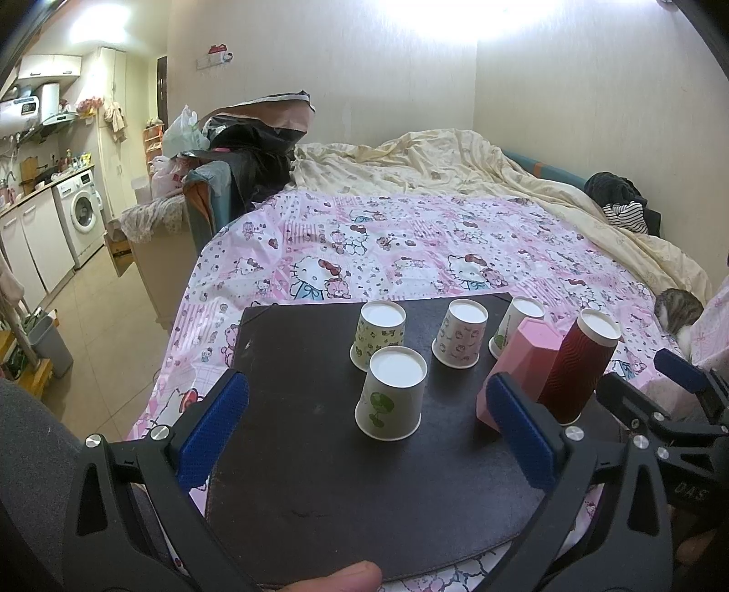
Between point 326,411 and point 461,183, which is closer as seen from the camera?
point 326,411

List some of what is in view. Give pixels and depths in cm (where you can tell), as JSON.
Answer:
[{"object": "dark board", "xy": [318, 478], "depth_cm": 22.0}, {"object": "washing machine", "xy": [79, 218]}]

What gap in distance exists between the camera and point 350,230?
70.7 cm

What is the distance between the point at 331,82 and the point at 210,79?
76.7cm

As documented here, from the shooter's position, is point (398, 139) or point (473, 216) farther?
point (398, 139)

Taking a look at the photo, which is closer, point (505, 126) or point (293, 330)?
point (293, 330)

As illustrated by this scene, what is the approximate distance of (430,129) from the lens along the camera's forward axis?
1.639 metres

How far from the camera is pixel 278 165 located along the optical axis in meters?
1.163

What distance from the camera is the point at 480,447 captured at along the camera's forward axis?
0.251 metres

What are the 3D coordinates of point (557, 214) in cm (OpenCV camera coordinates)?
(74.9, -30.5, 88.8)

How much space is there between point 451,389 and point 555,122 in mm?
1487

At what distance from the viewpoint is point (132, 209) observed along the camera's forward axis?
0.644 m

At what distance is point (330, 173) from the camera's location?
1269mm

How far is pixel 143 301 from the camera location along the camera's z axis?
1.208 metres

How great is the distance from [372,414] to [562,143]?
1504 millimetres

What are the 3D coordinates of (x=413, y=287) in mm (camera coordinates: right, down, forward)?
(89, -9, 525)

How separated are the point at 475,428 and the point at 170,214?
90.0 cm

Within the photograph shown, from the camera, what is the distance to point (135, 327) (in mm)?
1051
